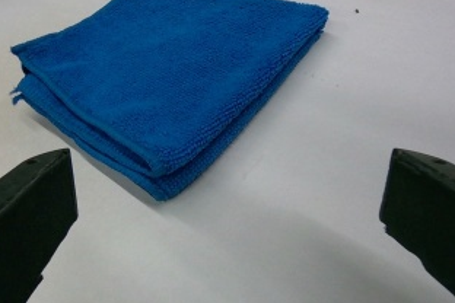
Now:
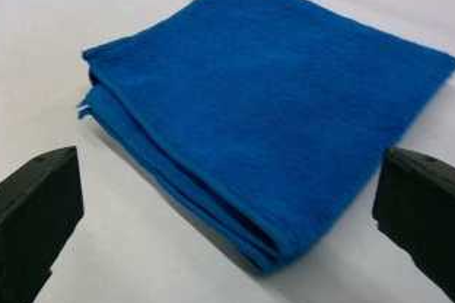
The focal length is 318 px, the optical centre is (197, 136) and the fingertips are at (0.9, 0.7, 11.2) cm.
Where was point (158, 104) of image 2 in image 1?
[79, 82]
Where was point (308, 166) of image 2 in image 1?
[193, 109]
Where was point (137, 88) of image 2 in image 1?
[60, 72]
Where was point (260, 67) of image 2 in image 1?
[166, 41]
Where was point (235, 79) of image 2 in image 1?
[145, 54]
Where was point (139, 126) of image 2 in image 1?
[60, 101]
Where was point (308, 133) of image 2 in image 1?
[198, 85]
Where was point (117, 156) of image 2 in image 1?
[49, 132]
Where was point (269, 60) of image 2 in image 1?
[174, 35]
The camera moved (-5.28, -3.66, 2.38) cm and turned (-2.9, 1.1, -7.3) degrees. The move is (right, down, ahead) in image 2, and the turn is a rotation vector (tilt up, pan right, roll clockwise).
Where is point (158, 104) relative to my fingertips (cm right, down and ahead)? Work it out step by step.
Same point in image 1: (79, 82)
Lens distortion: small
Without the rotation = (79, 82) rotated by (2.9, -1.1, 7.3) degrees = (80, 50)
Parallax in x = 80 - 158 = -78 px
Pixels from centre = 80 - 197 = -117 px
Depth = (focal length * move right - pixels from centre * move ahead) / parallax = (318 * (-5.28) - (-117) * 2.38) / (-78) = (-1679.04 - (-278.46)) / (-78) = -1400.58 / (-78) = 18.0 cm
Right of the camera = (x - centre x) * depth / focal length = (158 - 197) * 18.0 / 318 = -2.2 cm
Down from the camera = (y - centre y) * depth / focal length = (104 - 136) * 18.0 / 318 = -1.8 cm
From the fingertips = (right, down, depth) - fingertips = (-2.2, -1.8, 18.0) - (0.9, 0.7, 11.2) = (-3.1, -2.5, 6.8) cm
Between the fingers? no
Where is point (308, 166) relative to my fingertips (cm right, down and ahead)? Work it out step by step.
Same point in image 1: (193, 109)
Lens distortion: small
Without the rotation = (193, 109) rotated by (2.9, -1.1, 7.3) degrees = (191, 92)
Parallax in x = 191 - 308 = -117 px
Pixels from centre = 191 - 197 = -6 px
Depth = (focal length * move right - pixels from centre * move ahead) / parallax = (318 * (-5.28) - (-6) * 2.38) / (-117) = (-1679.04 - (-14.28)) / (-117) = -1664.76 / (-117) = 14.2 cm
Right of the camera = (x - centre x) * depth / focal length = (308 - 197) * 14.2 / 318 = 5.0 cm
Down from the camera = (y - centre y) * depth / focal length = (166 - 136) * 14.2 / 318 = 1.3 cm
From the fingertips = (right, down, depth) - fingertips = (5.0, 1.3, 14.2) - (0.9, 0.7, 11.2) = (4.1, 0.6, 3.0) cm
Between the fingers? no
